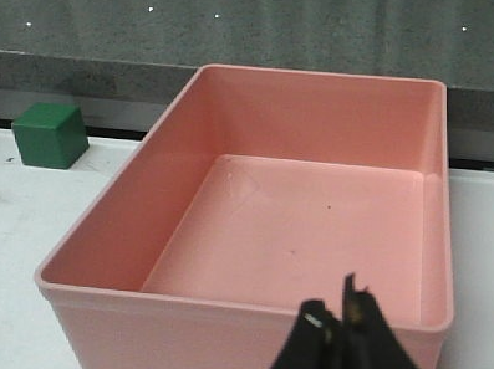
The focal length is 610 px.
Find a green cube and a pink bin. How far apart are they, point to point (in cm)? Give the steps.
Green cube: pixel (51, 141), depth ~ 60.8 cm
Pink bin: pixel (278, 182), depth ~ 60.5 cm
Offset in the image plane ~ 22.6 cm
Depth offset = 60.8 - 60.5 = 0.3 cm
Straight-line distance = sqrt(offset in the image plane**2 + depth offset**2) = sqrt(22.6**2 + 0.3**2) = 22.6 cm
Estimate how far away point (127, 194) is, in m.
0.451
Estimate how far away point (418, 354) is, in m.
0.335
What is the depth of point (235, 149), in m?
0.643
